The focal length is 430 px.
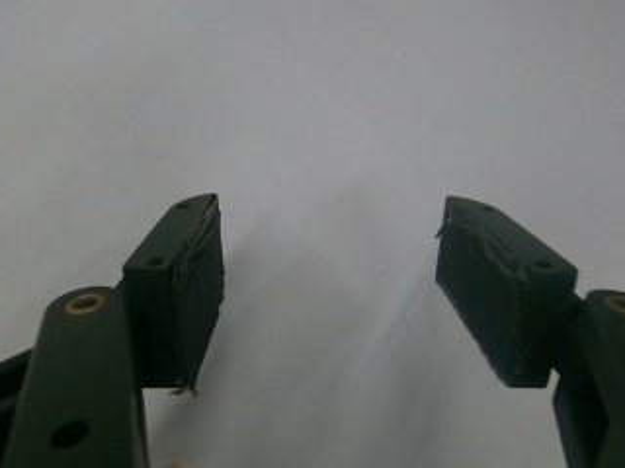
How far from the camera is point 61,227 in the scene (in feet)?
0.402

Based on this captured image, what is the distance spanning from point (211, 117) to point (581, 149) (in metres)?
0.133

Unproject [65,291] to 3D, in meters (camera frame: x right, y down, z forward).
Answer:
(-0.070, 0.016, 0.118)

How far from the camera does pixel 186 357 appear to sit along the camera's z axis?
7.5cm

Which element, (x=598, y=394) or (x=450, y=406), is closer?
(x=598, y=394)

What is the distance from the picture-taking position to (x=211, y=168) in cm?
13.4

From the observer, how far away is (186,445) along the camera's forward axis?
112 mm

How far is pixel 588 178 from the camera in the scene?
6.03 inches

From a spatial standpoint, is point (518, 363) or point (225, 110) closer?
point (518, 363)

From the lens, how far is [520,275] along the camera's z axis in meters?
0.074

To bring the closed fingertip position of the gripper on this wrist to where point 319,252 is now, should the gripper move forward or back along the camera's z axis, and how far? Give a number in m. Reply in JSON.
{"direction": "forward", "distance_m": 0.024}

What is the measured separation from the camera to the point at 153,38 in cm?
14.4

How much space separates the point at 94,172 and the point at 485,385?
135 millimetres

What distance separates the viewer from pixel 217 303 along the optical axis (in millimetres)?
98

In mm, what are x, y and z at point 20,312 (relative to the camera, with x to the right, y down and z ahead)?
(-81, 22, 115)

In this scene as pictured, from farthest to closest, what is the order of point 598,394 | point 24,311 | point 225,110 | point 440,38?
point 440,38 > point 225,110 > point 24,311 > point 598,394

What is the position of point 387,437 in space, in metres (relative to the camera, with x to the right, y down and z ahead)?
(0.021, 0.058, 0.120)

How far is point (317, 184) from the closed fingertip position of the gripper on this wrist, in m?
0.032

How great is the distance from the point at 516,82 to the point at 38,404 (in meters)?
0.174

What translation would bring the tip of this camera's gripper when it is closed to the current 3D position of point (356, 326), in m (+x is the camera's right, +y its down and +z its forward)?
(0.010, 0.032, 0.019)

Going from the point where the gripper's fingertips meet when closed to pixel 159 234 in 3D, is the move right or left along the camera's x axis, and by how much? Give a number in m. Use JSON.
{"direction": "left", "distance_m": 0.032}

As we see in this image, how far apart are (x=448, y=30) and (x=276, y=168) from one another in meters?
0.089

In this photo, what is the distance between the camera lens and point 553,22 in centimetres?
17.1

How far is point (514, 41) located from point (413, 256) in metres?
0.099

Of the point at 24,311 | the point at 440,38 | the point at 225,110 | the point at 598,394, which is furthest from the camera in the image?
the point at 440,38

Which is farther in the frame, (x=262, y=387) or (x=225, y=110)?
(x=225, y=110)

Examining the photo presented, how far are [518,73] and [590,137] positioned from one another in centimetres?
3.6
